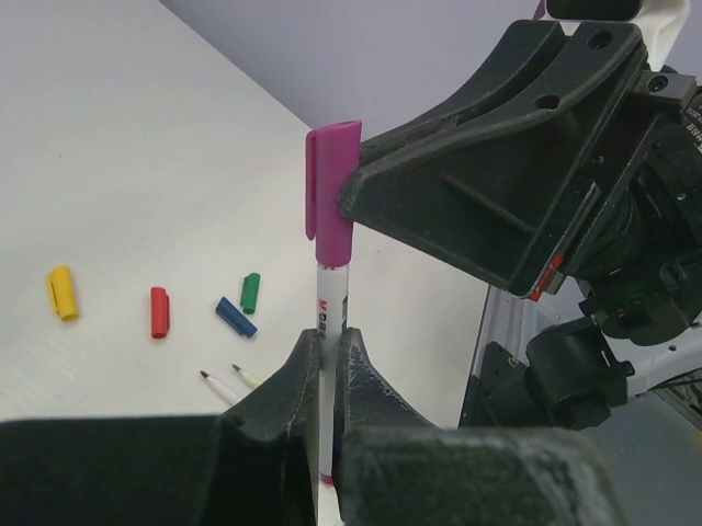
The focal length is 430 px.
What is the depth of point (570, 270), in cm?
16.5
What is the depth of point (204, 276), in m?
0.38
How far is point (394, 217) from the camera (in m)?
0.13
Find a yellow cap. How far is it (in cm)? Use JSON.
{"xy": [61, 295], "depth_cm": 29.6}
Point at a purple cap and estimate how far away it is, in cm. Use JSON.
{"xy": [332, 152], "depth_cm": 11.4}
